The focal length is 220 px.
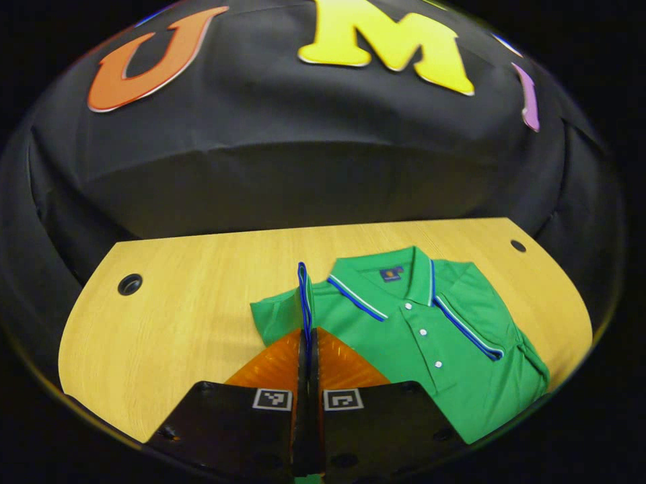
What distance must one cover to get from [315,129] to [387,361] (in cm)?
34.8

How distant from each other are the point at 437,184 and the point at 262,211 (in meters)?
0.335

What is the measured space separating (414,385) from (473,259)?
0.354 meters

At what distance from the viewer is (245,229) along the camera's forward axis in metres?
0.377

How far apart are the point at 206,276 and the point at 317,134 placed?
0.288 m

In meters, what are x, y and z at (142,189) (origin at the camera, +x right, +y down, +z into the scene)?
(-0.321, -0.109, 0.273)

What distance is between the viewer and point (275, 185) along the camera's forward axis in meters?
0.329

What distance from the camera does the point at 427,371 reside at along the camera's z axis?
162 millimetres

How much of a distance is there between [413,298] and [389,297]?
3.1cm

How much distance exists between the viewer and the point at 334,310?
9.29 inches

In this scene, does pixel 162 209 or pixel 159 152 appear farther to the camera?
pixel 162 209

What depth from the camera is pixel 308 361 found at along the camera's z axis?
0.097 m

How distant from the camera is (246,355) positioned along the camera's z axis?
182mm

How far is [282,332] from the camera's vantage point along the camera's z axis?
0.200 metres

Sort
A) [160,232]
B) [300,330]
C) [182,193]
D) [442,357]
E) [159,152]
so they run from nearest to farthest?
[300,330] < [442,357] < [159,152] < [182,193] < [160,232]

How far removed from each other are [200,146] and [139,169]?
129 millimetres

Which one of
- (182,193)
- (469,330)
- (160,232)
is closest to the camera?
(469,330)

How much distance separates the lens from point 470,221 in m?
0.439

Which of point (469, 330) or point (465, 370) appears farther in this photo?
point (469, 330)

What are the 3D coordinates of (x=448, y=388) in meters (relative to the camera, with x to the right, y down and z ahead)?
(0.129, 0.164, 0.138)

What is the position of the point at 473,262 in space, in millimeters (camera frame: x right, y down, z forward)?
(270, 40, 316)

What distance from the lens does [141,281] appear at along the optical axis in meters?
0.246

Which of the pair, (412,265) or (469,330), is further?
(412,265)
